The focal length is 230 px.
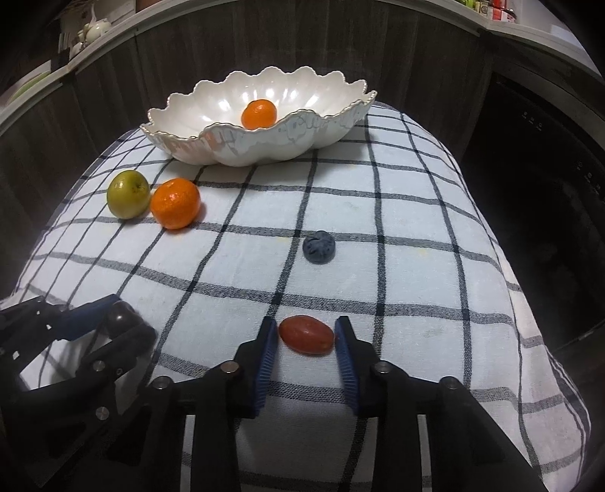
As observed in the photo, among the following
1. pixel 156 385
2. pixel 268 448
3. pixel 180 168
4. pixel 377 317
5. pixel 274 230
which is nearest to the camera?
pixel 156 385

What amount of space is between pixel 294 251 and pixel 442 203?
144 mm

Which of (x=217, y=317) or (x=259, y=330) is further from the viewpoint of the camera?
(x=217, y=317)

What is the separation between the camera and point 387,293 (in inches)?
5.49

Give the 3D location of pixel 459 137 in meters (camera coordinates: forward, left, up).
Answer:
(0.523, -0.469, 0.374)

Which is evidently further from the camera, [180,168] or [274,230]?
[180,168]

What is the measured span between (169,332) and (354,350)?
110 mm

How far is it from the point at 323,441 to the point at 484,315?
12.7 cm

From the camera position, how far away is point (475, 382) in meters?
0.10

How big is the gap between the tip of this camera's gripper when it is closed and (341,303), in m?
0.02

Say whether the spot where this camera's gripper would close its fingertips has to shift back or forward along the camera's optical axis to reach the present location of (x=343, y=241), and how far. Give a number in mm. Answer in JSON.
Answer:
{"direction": "forward", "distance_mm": 35}

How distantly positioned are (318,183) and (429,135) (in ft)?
0.78

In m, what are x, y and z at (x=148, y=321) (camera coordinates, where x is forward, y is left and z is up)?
(0.126, 0.105, -0.040)

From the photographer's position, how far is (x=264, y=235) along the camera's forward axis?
170 mm

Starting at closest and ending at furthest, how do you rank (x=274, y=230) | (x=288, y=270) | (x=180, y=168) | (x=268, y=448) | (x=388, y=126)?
(x=268, y=448) → (x=288, y=270) → (x=274, y=230) → (x=180, y=168) → (x=388, y=126)

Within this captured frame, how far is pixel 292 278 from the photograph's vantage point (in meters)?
0.15

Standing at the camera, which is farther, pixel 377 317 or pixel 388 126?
pixel 388 126

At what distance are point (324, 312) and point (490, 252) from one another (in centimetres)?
15.2

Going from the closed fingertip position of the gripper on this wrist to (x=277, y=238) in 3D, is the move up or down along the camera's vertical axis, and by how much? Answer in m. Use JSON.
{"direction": "up", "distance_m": 0.053}

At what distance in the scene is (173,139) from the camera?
155 mm

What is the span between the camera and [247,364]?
0.08 metres

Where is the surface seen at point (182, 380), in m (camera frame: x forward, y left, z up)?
(0.106, 0.070, -0.068)

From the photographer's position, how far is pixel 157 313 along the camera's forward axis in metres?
0.13

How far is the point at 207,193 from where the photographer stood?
0.661 ft

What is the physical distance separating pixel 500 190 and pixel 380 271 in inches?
20.61

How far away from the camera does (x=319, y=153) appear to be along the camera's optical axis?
9.38 inches

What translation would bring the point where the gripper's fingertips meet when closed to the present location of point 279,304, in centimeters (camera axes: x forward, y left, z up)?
(0.8, 1.7, 1.0)
